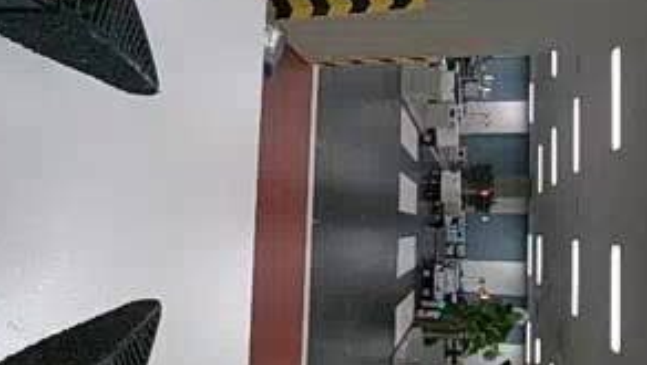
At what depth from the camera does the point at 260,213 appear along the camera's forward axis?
2.591 m

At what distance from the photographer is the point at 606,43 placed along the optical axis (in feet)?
8.102

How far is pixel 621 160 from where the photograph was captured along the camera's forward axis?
563.5cm

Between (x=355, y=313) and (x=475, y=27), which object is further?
(x=355, y=313)

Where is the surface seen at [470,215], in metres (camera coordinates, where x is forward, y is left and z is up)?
(10.952, -3.408, -0.771)

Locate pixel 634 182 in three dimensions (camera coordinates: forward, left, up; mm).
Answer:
(5110, -3416, 0)

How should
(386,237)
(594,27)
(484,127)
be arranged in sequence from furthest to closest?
(484,127) → (386,237) → (594,27)

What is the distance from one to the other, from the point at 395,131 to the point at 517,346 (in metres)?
6.717

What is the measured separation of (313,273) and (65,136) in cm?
320.5

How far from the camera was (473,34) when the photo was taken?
245.3 cm

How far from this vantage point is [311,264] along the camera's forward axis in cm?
341.2

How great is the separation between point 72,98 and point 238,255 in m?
0.249

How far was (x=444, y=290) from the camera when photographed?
363.76 inches

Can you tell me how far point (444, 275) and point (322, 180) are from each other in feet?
21.234

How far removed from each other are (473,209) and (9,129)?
11.311 m

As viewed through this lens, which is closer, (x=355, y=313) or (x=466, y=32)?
(x=466, y=32)

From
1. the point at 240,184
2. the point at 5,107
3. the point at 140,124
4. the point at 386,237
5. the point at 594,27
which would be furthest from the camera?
the point at 386,237

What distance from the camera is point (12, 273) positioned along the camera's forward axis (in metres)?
0.267

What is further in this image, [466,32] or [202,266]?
[466,32]

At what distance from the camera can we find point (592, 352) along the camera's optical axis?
6601 mm

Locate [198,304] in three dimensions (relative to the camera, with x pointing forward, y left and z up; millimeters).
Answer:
(432, 112, -110)

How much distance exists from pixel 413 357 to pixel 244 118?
7.504m

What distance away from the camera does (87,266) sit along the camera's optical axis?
0.316 meters
